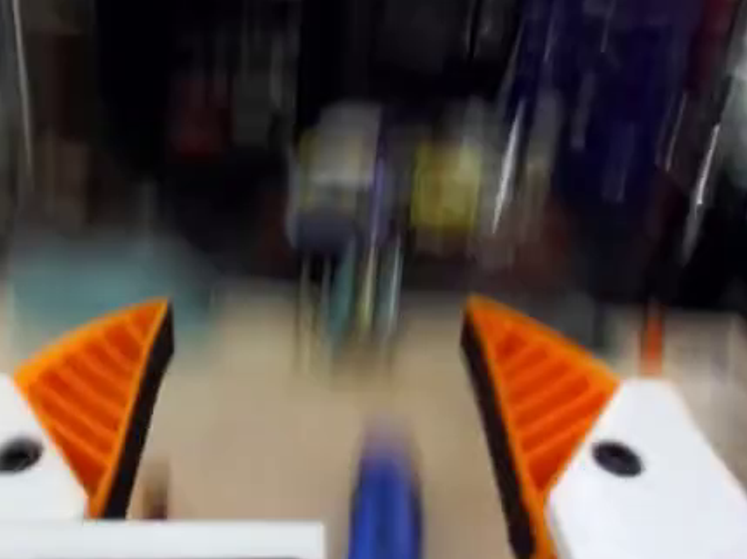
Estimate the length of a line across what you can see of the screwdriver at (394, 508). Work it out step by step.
True span: about 5.3 cm
Edge pixels: (351, 508), (422, 509)
Apparent span = sqrt((422 - 351)^2 + (509 - 508)^2) = 71 px
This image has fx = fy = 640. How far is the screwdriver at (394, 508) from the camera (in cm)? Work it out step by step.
Depth = focal length * true span / apparent span = 640 * 5.3 / 71 = 47.8 cm
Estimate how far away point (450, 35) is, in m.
1.854
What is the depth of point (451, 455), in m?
0.582
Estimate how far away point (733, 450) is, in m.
0.523
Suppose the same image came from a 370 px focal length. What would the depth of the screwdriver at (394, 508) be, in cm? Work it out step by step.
Depth = focal length * true span / apparent span = 370 * 5.3 / 71 = 27.6 cm
